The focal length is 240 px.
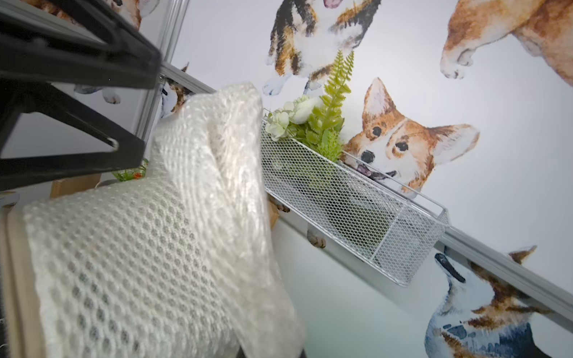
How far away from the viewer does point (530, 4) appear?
1.356 feet

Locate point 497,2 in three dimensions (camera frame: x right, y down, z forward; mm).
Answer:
(348, -272, 427)

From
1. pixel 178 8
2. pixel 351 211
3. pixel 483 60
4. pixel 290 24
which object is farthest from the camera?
pixel 178 8

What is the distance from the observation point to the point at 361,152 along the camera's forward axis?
51.6cm

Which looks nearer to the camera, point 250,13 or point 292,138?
point 292,138

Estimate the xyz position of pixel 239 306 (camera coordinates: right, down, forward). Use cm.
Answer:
(-1.5, 3.8, 7.7)

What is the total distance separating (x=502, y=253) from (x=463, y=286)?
0.082m

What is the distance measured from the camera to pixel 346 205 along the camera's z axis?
0.406 meters

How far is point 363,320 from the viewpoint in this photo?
529 millimetres

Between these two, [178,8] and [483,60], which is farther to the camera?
[178,8]

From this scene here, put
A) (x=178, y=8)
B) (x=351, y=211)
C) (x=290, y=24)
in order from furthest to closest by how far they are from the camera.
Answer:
(x=178, y=8) > (x=290, y=24) > (x=351, y=211)

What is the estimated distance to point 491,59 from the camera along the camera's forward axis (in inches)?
17.09

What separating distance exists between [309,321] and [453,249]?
13.28 inches

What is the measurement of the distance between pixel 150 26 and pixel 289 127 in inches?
20.88

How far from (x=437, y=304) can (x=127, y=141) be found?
1.847 feet

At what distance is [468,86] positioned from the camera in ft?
1.468

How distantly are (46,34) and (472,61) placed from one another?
56.2cm

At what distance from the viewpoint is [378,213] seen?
384mm

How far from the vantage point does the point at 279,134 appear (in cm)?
40.4

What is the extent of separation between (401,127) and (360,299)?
0.344 meters

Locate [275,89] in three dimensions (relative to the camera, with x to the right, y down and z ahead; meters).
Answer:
(-0.029, -0.198, 0.579)

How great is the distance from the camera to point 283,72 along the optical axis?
22.43 inches

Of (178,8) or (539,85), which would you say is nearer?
(539,85)
